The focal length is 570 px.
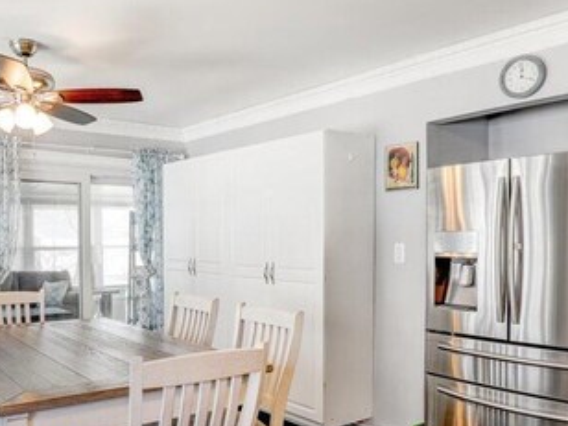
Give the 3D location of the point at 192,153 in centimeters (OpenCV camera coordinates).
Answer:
(-89, -56, 548)

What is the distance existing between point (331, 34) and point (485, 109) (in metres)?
0.98

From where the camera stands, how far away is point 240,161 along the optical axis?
4.14 m

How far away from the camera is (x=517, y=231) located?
10.2ft

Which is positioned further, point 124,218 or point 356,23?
point 124,218

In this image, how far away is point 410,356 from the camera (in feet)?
12.2

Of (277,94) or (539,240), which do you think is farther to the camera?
(277,94)

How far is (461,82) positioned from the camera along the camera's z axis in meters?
3.58

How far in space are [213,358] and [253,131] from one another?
3348 millimetres

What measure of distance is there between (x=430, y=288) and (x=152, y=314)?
2595 mm

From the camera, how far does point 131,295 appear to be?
16.8 ft

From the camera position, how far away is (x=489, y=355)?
10.4ft

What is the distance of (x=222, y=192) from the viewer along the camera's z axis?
430 centimetres

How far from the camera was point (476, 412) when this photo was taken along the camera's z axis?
10.5 ft

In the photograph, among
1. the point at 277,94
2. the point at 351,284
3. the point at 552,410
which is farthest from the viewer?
the point at 277,94

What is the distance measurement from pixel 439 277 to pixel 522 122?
1.13 metres

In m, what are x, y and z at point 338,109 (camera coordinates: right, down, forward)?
(0.35, -0.71, 4.20)

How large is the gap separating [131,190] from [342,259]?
92.5 inches

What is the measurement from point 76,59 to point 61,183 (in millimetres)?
1694

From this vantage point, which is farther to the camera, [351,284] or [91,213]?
[91,213]

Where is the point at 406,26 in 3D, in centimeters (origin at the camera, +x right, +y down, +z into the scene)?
(59, -94, 318)

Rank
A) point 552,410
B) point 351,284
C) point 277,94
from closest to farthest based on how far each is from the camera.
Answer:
point 552,410 < point 351,284 < point 277,94

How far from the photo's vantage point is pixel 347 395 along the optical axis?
3.69 metres
